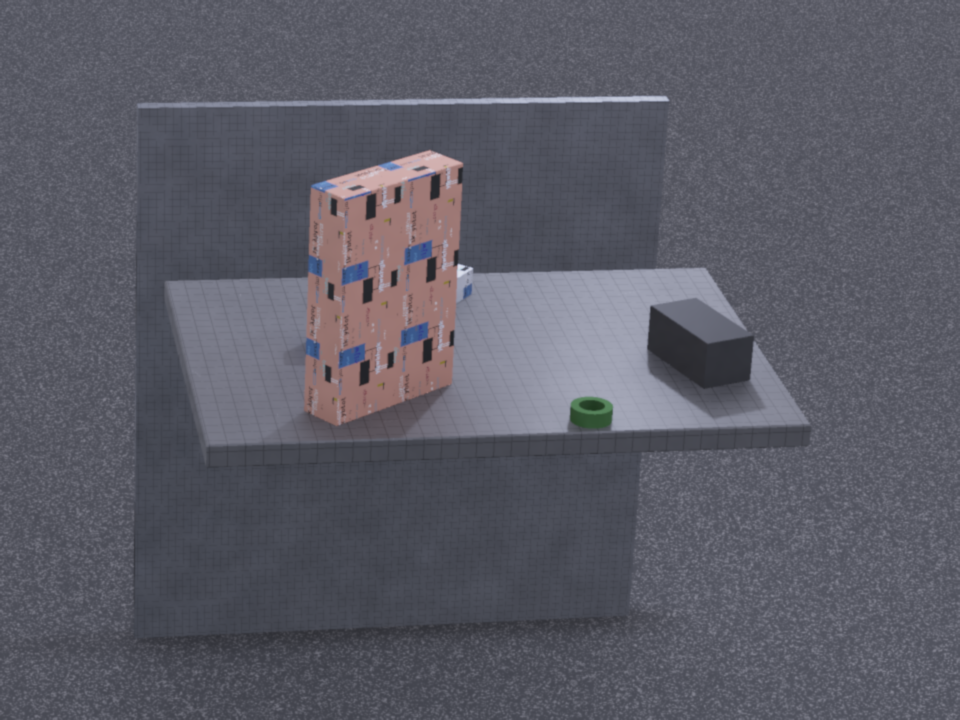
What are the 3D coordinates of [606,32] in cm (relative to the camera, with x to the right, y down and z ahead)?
(30.4, -78.7, 751.4)

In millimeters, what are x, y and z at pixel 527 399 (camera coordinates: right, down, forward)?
(58, 48, 3820)

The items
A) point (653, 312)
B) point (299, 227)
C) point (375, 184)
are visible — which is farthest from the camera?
point (299, 227)

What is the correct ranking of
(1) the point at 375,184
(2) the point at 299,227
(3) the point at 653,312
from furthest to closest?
(2) the point at 299,227 → (3) the point at 653,312 → (1) the point at 375,184

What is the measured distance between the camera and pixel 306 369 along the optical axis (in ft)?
12.244

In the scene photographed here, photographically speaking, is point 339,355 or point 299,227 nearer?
point 339,355

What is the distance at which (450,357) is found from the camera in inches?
150.89

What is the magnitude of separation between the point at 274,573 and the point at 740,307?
1.591 m

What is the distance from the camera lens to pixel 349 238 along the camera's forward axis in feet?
11.916

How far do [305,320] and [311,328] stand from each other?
308 mm

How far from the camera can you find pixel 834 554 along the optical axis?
5017 millimetres

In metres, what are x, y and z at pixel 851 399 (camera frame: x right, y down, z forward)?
(0.663, 0.071, 5.585)

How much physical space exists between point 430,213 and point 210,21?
12.508 ft

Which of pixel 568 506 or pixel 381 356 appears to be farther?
pixel 568 506

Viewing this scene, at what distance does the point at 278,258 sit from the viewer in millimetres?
4446

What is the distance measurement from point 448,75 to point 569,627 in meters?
2.637

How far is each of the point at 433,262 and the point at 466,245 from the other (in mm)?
741

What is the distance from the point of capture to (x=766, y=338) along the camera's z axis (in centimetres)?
582.3

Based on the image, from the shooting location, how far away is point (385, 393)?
12.354ft

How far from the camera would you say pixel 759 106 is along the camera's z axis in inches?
278.01

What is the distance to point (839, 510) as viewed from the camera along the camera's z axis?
16.950 ft

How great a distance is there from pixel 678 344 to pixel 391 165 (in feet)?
1.497
